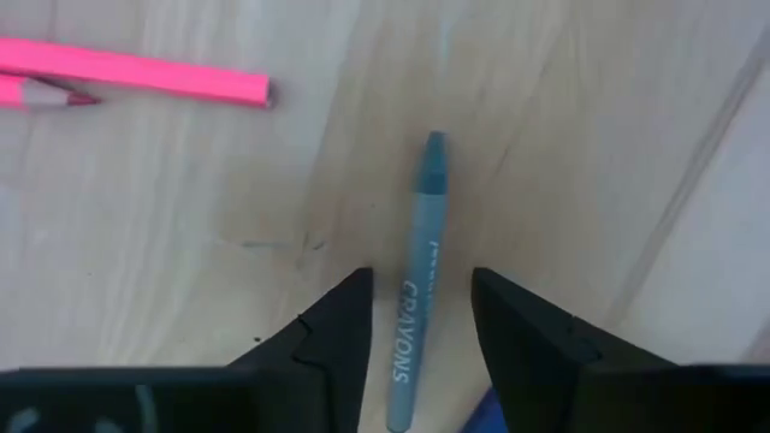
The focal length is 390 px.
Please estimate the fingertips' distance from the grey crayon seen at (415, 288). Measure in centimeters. 1.2cm
